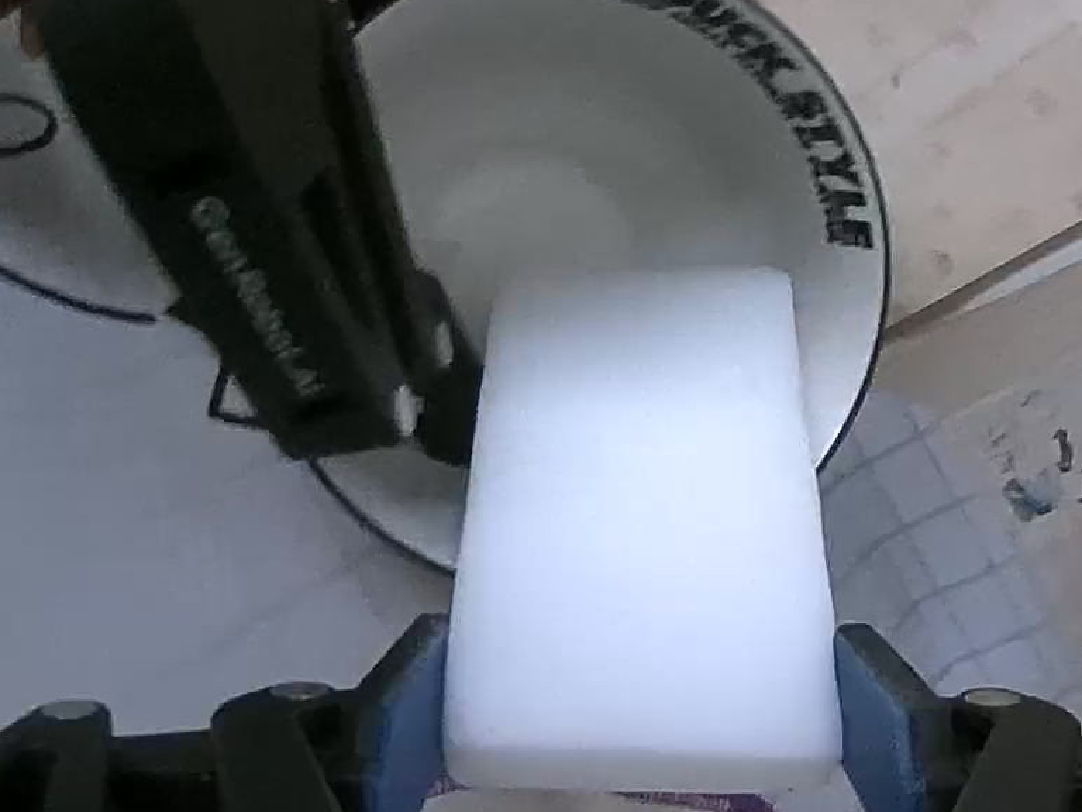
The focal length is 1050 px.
width of the white sponge?
approximately 48 mm

